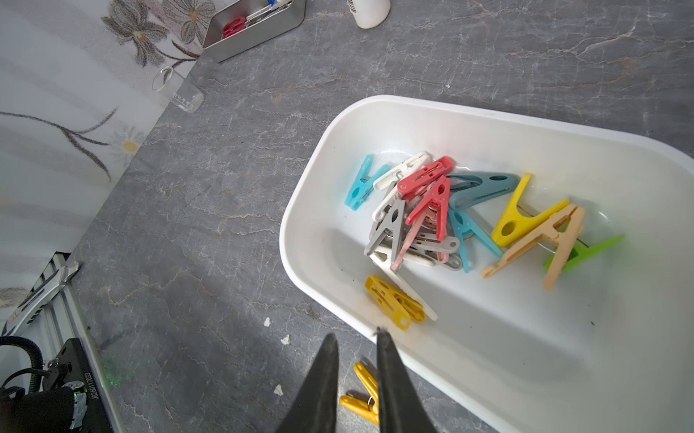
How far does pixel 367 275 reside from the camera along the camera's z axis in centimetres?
23.1

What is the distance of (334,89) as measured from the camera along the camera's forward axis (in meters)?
0.330

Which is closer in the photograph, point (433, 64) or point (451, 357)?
point (451, 357)

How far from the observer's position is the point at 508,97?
23.5cm

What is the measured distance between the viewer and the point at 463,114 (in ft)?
0.579

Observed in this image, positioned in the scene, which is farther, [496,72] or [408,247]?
[496,72]

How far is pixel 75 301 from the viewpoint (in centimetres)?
41.9

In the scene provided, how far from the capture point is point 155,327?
1.072ft

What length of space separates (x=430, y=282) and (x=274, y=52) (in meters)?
0.416

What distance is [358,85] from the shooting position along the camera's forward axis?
31.6cm

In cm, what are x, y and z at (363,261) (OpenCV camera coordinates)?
(1.2, 4.7, 23.7)

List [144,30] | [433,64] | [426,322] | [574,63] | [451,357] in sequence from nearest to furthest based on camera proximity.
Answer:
[451,357]
[426,322]
[574,63]
[433,64]
[144,30]

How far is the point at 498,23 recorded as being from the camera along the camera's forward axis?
0.264 meters

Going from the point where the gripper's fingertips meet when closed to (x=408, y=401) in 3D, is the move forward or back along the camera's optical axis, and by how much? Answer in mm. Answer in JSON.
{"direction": "back", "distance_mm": 31}

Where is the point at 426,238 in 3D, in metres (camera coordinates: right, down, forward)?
(0.062, 0.022, 0.202)

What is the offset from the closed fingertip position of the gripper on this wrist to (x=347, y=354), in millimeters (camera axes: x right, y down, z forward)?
(-4, 72, 125)

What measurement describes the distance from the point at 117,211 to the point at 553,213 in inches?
25.53

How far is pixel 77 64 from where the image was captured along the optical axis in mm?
426

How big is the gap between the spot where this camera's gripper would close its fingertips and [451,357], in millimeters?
116

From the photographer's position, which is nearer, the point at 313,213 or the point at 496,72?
the point at 313,213

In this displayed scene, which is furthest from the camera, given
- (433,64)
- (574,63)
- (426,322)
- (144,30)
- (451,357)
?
(144,30)

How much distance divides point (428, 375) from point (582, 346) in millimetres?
113

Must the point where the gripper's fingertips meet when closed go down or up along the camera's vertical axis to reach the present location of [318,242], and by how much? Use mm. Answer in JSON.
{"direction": "up", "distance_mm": 21}

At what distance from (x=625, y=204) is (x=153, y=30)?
730 mm

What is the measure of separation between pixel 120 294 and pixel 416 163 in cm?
47.5

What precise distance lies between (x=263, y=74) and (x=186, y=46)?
0.885 feet

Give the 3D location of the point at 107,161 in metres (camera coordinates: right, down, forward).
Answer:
(-0.501, -0.092, 0.499)
